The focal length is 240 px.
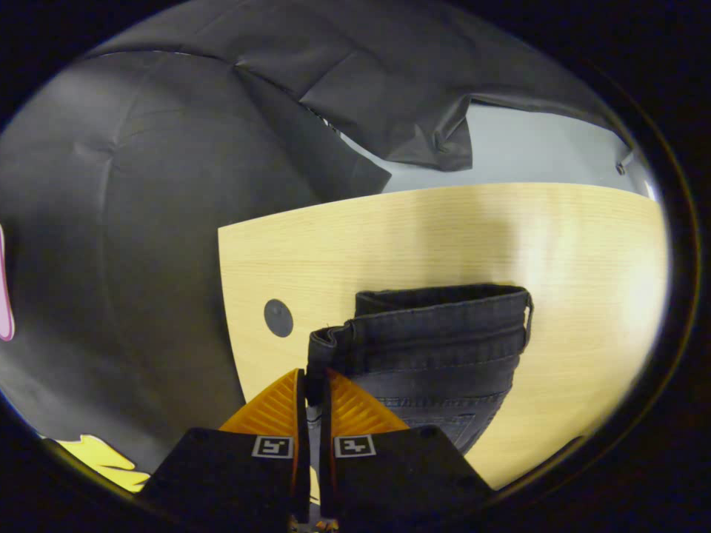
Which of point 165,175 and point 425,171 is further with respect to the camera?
point 425,171

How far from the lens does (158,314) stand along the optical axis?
269 mm

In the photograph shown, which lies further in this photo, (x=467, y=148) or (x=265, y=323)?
(x=467, y=148)

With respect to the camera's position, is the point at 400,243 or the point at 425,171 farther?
the point at 425,171

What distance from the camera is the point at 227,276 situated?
0.372 m

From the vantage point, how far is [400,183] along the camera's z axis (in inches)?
38.20

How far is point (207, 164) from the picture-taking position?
0.322 m

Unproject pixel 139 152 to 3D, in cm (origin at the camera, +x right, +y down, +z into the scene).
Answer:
(-31.6, -20.9, 21.0)

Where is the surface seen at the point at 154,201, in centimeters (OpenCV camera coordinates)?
(-30.0, -11.9, 25.5)

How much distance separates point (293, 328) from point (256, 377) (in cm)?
19.0

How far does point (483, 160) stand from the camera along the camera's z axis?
2.508 feet

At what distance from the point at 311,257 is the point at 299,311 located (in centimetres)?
8.3

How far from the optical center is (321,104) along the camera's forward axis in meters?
0.524

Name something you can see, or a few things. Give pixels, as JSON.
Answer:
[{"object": "waist", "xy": [439, 326]}]

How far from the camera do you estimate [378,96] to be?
571mm

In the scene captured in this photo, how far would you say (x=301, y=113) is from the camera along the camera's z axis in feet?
1.694

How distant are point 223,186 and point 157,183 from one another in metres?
0.127
